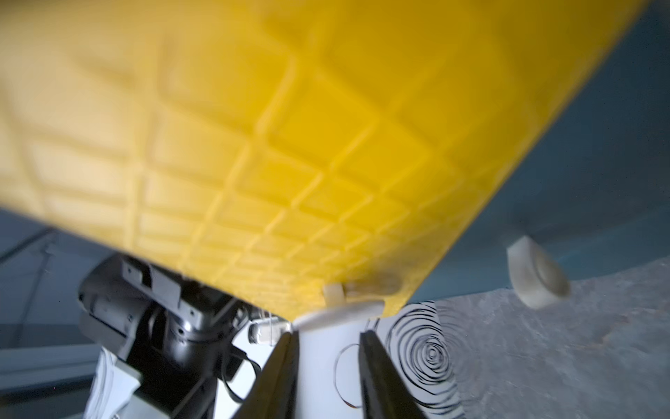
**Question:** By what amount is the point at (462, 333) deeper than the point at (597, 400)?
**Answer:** 234mm

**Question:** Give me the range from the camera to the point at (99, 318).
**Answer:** 197mm

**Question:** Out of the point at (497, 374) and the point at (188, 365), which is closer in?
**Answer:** the point at (188, 365)

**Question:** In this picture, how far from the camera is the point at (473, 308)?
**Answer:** 370mm

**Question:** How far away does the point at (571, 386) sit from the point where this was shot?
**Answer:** 212mm

